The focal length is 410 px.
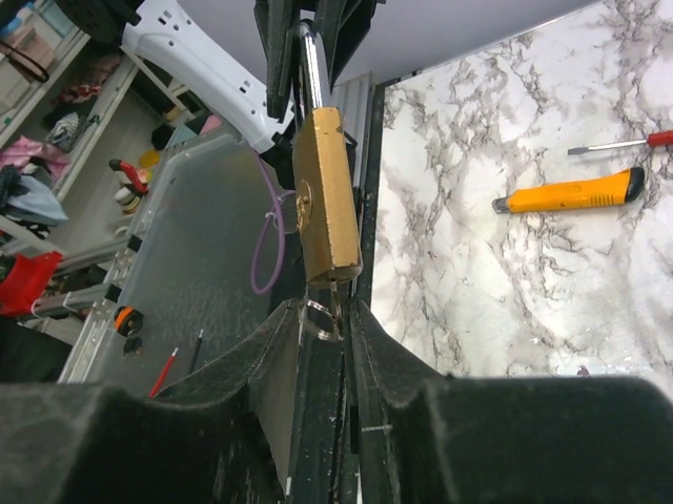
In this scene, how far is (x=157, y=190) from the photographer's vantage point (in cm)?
95.1

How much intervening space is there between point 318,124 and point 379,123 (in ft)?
1.911

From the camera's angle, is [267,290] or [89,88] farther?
[89,88]

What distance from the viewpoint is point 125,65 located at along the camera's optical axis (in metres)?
2.510

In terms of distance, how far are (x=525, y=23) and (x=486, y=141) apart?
0.877 feet

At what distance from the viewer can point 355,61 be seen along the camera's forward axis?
75.6 cm

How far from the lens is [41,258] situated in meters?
0.950

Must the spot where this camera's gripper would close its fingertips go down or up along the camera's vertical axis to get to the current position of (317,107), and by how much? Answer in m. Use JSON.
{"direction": "up", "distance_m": 0.067}

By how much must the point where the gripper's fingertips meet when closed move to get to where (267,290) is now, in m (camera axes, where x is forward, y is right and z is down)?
(0.444, -0.098, 0.031)

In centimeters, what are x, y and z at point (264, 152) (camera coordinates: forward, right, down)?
(52.5, -9.6, -13.0)

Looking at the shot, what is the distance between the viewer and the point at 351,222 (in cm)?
12.3

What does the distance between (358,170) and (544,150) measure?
0.262 m

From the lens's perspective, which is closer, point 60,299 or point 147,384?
point 147,384

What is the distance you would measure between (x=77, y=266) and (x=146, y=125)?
2.341m

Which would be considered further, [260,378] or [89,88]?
[89,88]

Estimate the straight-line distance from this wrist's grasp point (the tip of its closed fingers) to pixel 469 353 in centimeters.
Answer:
30.2

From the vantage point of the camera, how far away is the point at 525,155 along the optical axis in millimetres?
499

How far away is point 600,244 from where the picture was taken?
0.400 m

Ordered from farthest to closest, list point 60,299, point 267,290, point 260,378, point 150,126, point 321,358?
point 150,126 → point 60,299 → point 267,290 → point 321,358 → point 260,378

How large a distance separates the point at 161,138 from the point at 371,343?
320.3 centimetres

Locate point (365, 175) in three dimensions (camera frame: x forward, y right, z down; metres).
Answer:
(0.626, 0.039, -0.120)

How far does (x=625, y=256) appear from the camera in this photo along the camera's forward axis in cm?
38.3

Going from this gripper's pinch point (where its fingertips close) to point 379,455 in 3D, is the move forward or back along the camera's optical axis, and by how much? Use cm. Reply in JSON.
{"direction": "back", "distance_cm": 9.3}

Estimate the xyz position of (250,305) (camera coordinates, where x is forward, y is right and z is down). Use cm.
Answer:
(59.7, -12.9, 7.2)

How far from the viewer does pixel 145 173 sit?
2697 mm

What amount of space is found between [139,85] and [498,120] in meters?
2.858

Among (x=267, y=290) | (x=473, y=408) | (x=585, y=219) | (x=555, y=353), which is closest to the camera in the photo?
(x=473, y=408)
